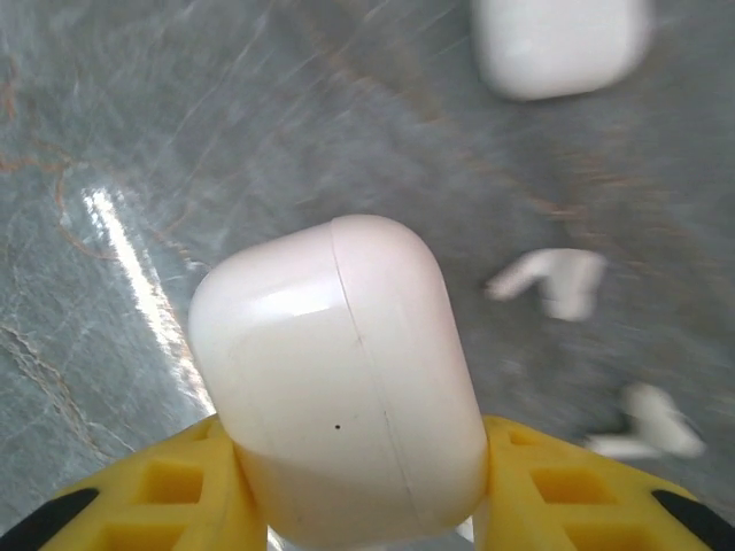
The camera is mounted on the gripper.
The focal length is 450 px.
Between the counter at pixel [138, 138] and the white charging case at pixel [345, 367], the one that comes first in depth is the white charging case.
From the viewpoint of this photo, the point at [424, 449] is 0.07 m away.
The point at [85, 167] lies at roughly 0.14 m from the camera.
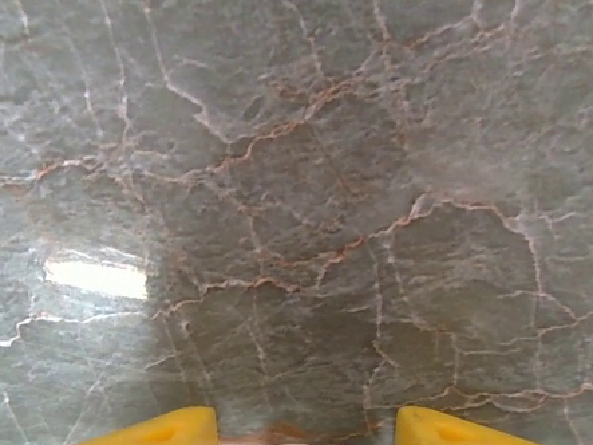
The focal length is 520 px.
From the viewpoint of this photo, the table at pixel [273, 117] is 0.08 m away.
The point at [528, 307] lies at roughly 0.08 m from the camera.
